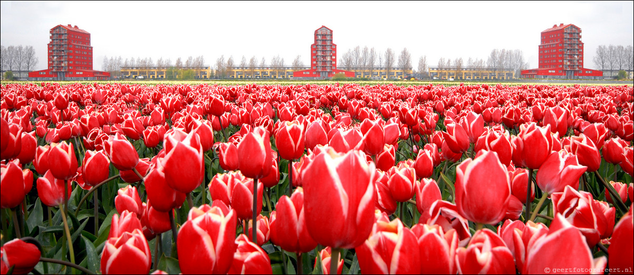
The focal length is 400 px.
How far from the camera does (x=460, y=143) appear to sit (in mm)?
2131

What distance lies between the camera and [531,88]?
466 inches

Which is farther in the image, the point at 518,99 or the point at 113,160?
the point at 518,99

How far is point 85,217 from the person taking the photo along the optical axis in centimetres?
215

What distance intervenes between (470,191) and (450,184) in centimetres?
123

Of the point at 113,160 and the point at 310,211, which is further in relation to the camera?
the point at 113,160

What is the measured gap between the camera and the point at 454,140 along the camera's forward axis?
214cm

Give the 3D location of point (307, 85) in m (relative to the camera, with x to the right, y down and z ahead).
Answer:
(-0.22, -1.22, 9.38)

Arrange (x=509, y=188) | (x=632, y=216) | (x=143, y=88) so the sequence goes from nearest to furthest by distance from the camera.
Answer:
(x=632, y=216) → (x=509, y=188) → (x=143, y=88)

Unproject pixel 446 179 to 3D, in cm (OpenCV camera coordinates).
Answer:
(69, 22, 212)

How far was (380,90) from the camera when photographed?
1001cm

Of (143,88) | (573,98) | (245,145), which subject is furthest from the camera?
(143,88)

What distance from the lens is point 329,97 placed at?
6230 mm

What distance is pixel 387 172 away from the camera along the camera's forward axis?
5.22 ft

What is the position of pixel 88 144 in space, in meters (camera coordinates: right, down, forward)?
(-1.44, 0.04, 2.51)

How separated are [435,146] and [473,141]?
0.21 metres

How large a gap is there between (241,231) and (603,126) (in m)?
2.31

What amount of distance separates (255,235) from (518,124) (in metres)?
3.32

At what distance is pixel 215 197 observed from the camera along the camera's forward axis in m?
1.34

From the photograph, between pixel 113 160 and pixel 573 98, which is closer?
pixel 113 160

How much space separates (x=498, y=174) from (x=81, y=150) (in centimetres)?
378

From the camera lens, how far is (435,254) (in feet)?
2.31

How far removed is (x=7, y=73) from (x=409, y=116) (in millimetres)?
86811
